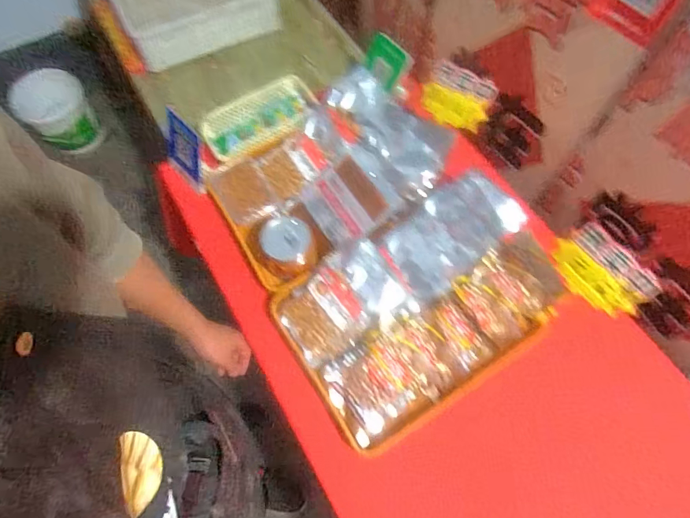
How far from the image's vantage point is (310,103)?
105.5cm

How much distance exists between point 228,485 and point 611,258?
645mm

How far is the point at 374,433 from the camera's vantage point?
2.500 ft

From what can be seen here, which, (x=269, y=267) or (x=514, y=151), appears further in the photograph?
(x=514, y=151)

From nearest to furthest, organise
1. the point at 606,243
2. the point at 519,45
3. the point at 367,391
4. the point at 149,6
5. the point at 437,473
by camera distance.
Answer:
the point at 606,243
the point at 367,391
the point at 519,45
the point at 437,473
the point at 149,6

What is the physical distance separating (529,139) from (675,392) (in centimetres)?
62.5

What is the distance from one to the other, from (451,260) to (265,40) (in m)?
0.93

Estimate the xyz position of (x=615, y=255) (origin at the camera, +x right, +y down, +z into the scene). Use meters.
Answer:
(0.422, -0.005, 0.655)

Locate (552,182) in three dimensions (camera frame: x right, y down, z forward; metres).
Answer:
(0.505, -0.187, 1.025)

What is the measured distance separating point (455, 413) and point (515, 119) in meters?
0.74

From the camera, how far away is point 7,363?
24.1 centimetres

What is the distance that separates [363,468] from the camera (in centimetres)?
106.3

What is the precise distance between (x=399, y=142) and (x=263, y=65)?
2.234 feet

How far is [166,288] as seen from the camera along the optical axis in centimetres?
64.7

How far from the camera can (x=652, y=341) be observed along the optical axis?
884mm

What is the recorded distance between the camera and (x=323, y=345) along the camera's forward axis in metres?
0.82

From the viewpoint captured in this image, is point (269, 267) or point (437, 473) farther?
point (437, 473)

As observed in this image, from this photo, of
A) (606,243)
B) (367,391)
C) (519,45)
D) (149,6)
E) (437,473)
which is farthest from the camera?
(149,6)

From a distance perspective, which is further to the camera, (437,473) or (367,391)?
(437,473)

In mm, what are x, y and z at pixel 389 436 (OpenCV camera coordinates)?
(80, 317, 752)

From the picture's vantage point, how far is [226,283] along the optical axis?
3.869 ft

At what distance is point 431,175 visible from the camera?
92.8 centimetres

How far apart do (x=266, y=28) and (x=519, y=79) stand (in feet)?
2.37
